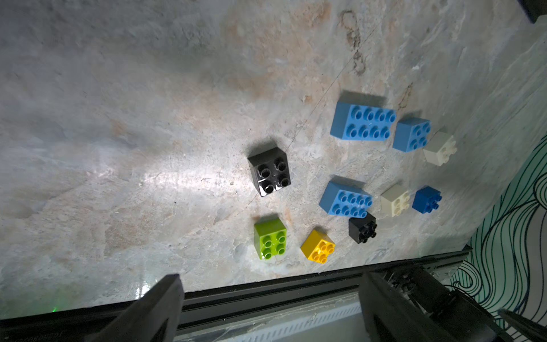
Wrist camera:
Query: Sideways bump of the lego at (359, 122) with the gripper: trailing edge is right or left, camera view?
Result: Left.
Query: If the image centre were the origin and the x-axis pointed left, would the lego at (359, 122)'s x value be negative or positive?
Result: Negative.
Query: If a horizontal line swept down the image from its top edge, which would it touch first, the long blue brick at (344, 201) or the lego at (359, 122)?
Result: The lego.
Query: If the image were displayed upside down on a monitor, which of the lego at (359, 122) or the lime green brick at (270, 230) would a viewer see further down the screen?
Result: The lego.
